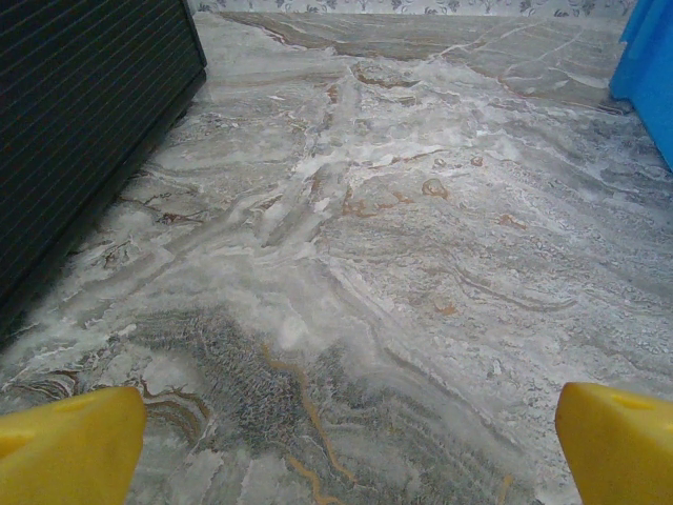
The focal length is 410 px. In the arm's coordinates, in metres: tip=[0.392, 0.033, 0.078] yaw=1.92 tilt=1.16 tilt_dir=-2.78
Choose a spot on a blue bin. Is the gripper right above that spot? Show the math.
Blue bin: at (652, 74)
Spot straight below the gripper: (353, 475)
Error right in the picture ≈ 0.175 m
Error up in the picture ≈ 0.197 m
Picture right, in the arm's axes = (cos(yaw), sin(yaw)) = (cos(1.92), sin(1.92)) = (-0.342, 0.940)
Picture up, in the arm's axes = (-sin(yaw), cos(yaw)) = (-0.940, -0.342)
Move = error right * picture right + error up * picture up = 0.175 * (-0.342, 0.940) + 0.197 * (-0.940, -0.342) = (-0.245, 0.097) m
Target = tip + move = (0.392, 0.033) + (-0.245, 0.097) = (0.147, 0.130) m
Distance to move = sqrt((-0.245)^2 + 0.097^2) = 0.264 m
Lined up (within 0.02 m)? 0.264 >= 0.02, so no
